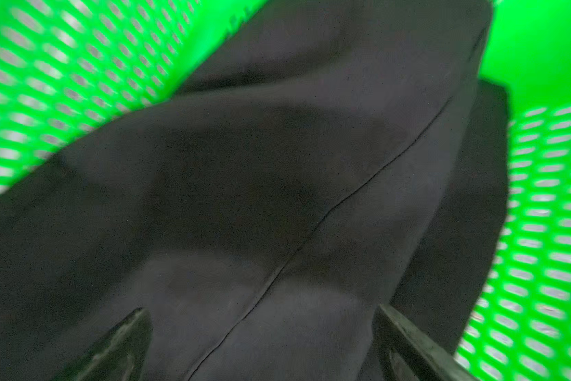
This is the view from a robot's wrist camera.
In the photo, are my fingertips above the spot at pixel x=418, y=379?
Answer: yes
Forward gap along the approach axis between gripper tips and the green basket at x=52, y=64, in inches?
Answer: 2.0in
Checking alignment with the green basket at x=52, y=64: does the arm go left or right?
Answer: left
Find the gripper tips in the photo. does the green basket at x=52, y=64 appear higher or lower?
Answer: higher
